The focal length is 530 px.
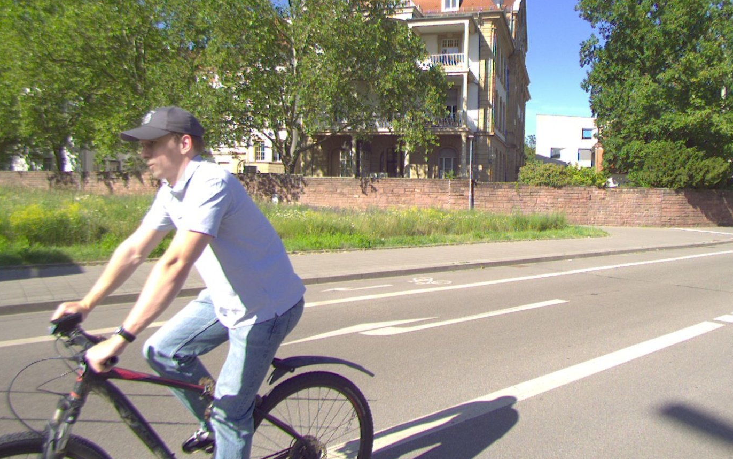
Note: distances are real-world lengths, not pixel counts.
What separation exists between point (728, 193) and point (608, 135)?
21.3 metres

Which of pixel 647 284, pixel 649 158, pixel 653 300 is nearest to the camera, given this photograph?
pixel 653 300

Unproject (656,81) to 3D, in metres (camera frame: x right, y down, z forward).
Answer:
(17.47, -8.58, 30.05)

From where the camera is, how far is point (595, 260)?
1377 centimetres

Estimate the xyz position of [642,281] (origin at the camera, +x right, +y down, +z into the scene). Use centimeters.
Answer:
(552, 101, 1018)

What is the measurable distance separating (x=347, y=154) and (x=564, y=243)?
2792cm

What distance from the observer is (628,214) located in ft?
97.1

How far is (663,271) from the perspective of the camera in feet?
38.2

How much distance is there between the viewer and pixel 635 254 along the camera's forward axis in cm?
1539

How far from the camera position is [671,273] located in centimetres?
1130

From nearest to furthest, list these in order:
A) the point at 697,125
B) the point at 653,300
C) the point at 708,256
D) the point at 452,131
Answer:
1. the point at 653,300
2. the point at 708,256
3. the point at 697,125
4. the point at 452,131

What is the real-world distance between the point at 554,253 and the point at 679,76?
2292cm

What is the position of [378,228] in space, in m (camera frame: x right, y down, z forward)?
(0.42, -0.05, 16.95)

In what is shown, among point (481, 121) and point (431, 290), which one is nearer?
point (431, 290)

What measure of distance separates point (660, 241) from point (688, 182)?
45.3 ft

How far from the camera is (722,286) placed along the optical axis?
9457 millimetres

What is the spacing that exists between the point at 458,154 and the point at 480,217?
23.0m

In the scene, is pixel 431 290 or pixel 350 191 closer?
pixel 431 290

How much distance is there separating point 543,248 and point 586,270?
3700 mm

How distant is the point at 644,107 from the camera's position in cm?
3279

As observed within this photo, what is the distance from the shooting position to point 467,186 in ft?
97.0

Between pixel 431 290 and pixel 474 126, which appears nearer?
pixel 431 290

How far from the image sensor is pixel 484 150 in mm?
41245
